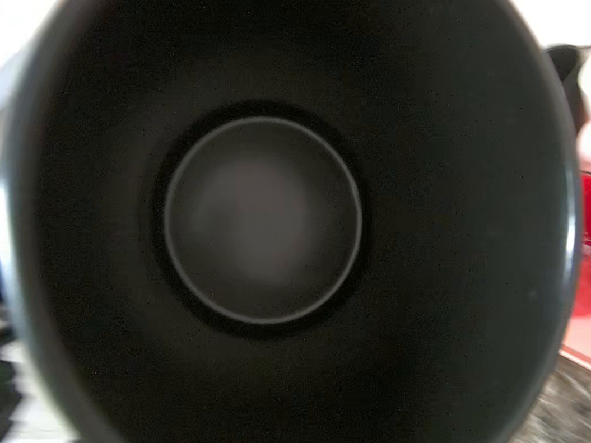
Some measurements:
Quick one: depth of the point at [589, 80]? Approximately 11.9 in
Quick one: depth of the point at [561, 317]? Approximately 2.3 in
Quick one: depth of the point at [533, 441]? Approximately 10.1 in
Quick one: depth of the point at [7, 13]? Approximately 22.1 in
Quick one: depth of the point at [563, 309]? Approximately 2.3 in
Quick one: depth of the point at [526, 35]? Approximately 2.4 in
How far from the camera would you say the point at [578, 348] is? Approximately 10.5 in
